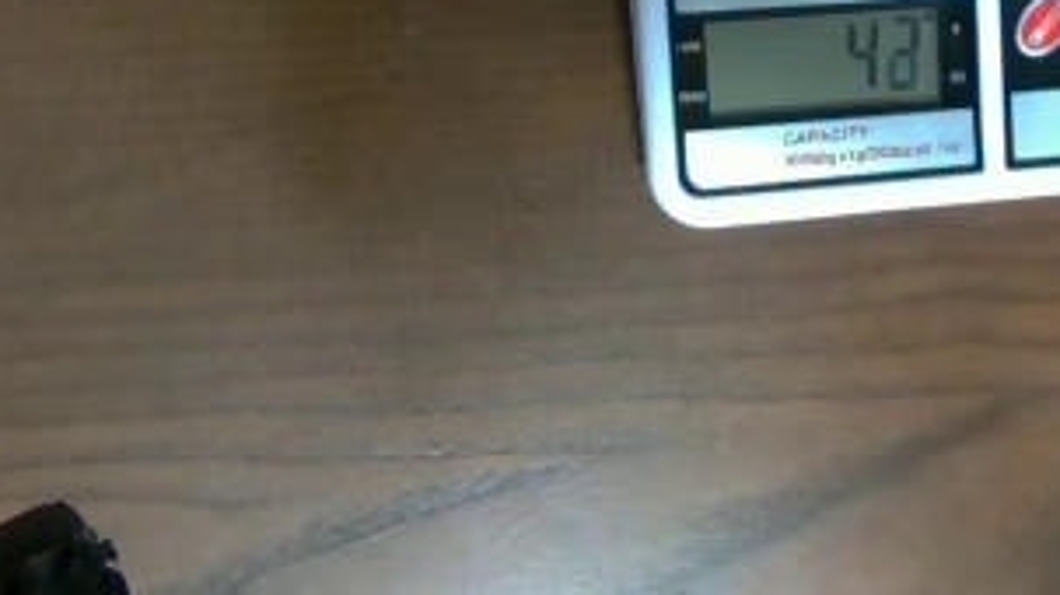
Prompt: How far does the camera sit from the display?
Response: Approximately 24.2 cm.

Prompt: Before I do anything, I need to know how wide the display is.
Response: It measures about 1.9 cm.

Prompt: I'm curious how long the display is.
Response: Around 5.1 cm, longest side.

